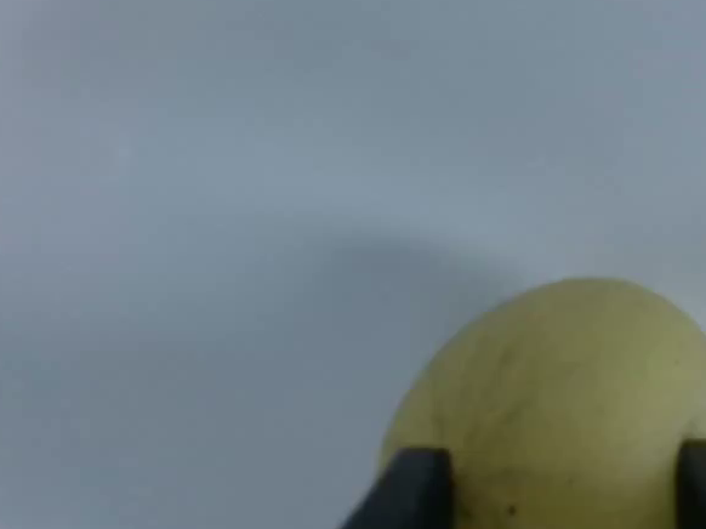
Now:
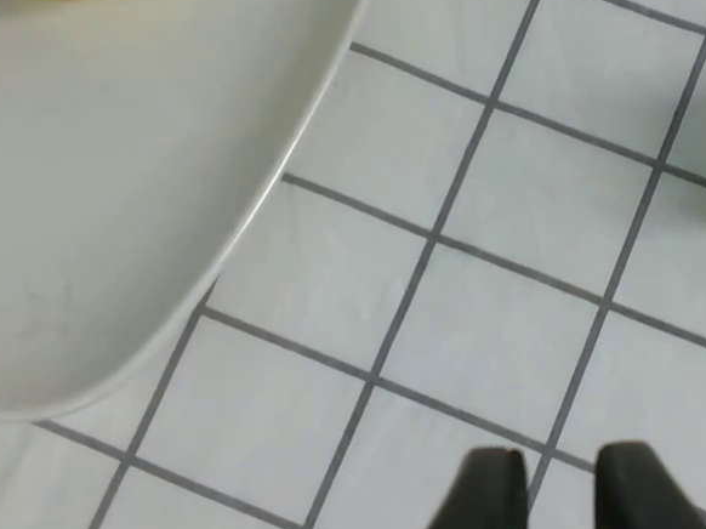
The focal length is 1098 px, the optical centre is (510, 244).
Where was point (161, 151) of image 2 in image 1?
out of view
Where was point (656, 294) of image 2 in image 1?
out of view
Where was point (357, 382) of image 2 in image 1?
out of view
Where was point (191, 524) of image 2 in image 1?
out of view
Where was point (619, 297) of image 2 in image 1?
out of view
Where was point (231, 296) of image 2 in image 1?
out of view
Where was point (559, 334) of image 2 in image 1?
out of view
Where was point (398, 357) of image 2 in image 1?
out of view
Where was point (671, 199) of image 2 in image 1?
out of view
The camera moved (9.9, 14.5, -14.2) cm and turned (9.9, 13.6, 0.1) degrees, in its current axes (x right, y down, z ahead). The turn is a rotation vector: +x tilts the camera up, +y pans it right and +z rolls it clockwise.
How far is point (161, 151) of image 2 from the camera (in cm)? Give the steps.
Same point in image 1: out of view, so can't triangulate
Depth ~ 29.1 cm
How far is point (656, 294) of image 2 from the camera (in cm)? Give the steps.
Same point in image 1: out of view, so can't triangulate
Depth ~ 28.7 cm
